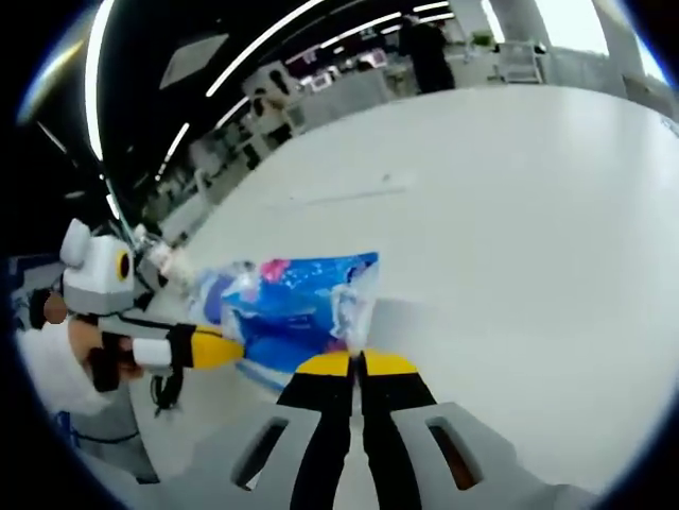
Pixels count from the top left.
Please determine whether pixel (x=237, y=220) is closer to the camera than pixel (x=451, y=154). Return JSON. Answer: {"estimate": false}
Who's farther from the camera here, pixel (x=176, y=199) or pixel (x=321, y=373)? Return JSON. Answer: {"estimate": "pixel (x=176, y=199)"}
depth of pixel (x=283, y=159)
Measure in millimetres. Return JSON. Answer: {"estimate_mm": 707}
Which is at less depth: pixel (x=418, y=222) or pixel (x=384, y=120)? Return JSON. Answer: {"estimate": "pixel (x=418, y=222)"}
Find the distance between pixel (x=283, y=159) and pixel (x=451, y=154). Measure in millimetres. Return JSON. Answer: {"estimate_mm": 590}
